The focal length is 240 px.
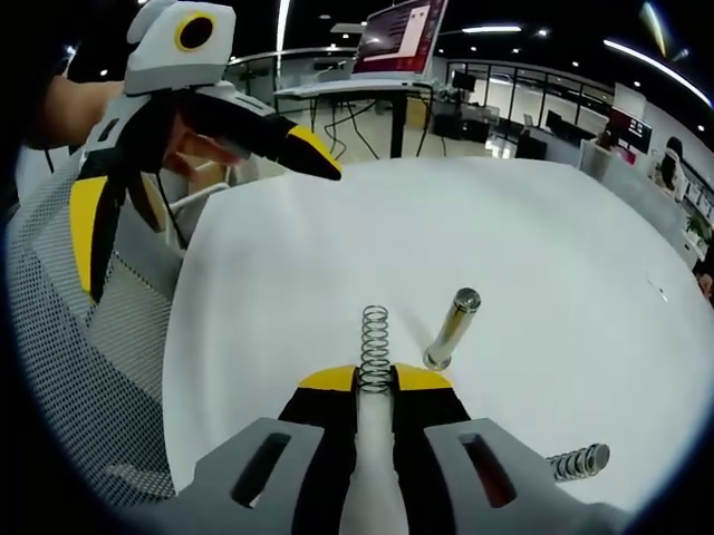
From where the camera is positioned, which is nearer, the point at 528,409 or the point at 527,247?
the point at 528,409

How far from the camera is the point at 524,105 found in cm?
344.3

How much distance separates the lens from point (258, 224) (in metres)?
0.240

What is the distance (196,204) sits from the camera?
0.706m

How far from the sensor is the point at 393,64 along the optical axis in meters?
0.390

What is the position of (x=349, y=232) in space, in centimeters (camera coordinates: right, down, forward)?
(-1.7, -2.9, 22.7)

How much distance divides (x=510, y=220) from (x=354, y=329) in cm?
24.0

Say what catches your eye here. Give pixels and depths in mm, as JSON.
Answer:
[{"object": "spring", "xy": [376, 336], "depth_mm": 143}]

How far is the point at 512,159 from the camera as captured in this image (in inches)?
19.94

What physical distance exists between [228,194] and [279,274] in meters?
0.226

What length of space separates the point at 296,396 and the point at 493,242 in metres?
0.225

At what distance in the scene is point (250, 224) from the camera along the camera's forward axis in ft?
0.787

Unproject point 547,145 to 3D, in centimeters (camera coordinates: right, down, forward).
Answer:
(324.9, -212.4, 294.9)

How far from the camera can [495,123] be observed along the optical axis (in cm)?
397.5

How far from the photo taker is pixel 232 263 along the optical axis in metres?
0.191

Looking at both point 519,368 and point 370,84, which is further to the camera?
point 370,84

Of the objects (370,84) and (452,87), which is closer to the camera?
(370,84)

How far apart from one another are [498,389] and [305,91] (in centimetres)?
42.5
